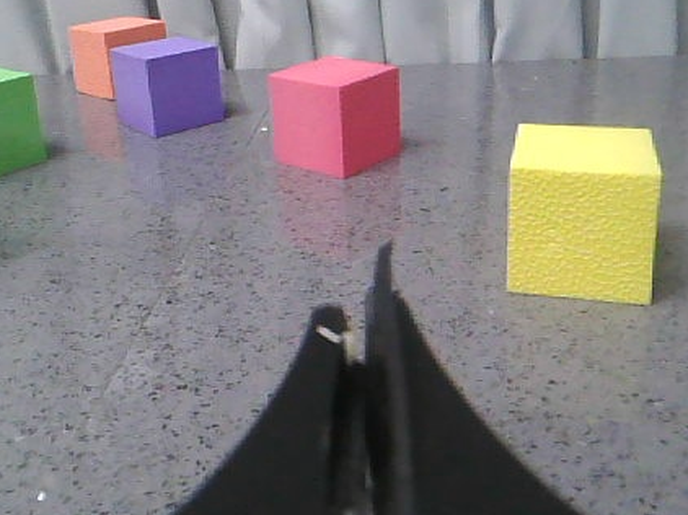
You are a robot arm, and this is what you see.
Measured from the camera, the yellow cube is 33 cm away.
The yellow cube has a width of 6 cm.
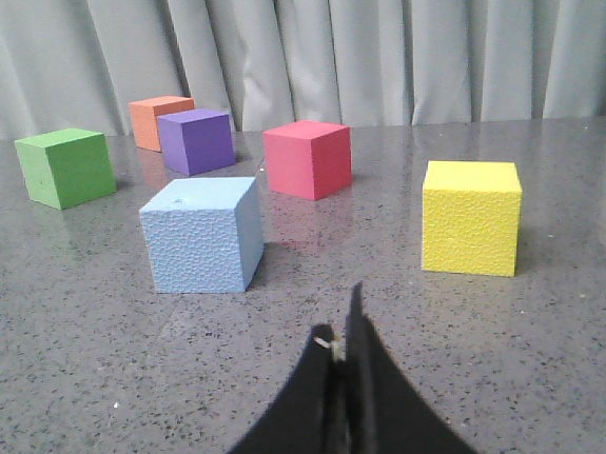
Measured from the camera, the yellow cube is 33 cm away.
